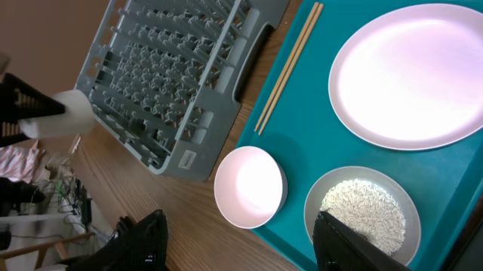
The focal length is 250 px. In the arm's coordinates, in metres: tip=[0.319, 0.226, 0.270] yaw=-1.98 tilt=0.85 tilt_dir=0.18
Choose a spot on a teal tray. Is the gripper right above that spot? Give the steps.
Teal tray: pixel (307, 140)
Going straight down, the gripper lands at: (351, 205)
Gap right in the image ≈ -0.056 m
Gap up in the image ≈ 0.094 m
Image right, in the arm's axes = (cos(yaw), sin(yaw)) = (cos(-1.98), sin(-1.98)) = (-0.398, -0.917)
Image up, in the arm's axes = (-sin(yaw), cos(yaw)) = (0.917, -0.398)
Move = gap right · image right + gap up · image up = -0.056 · (-0.398, -0.917) + 0.094 · (0.917, -0.398) = (0.108, 0.014) m
Goal = tip + move = (0.319, 0.226) + (0.108, 0.014) = (0.427, 0.240) m
Length of the move = √(0.108² + 0.014²) = 0.109 m
Lined up (within 0.02 m)? 0.109 ≥ 0.02, so no
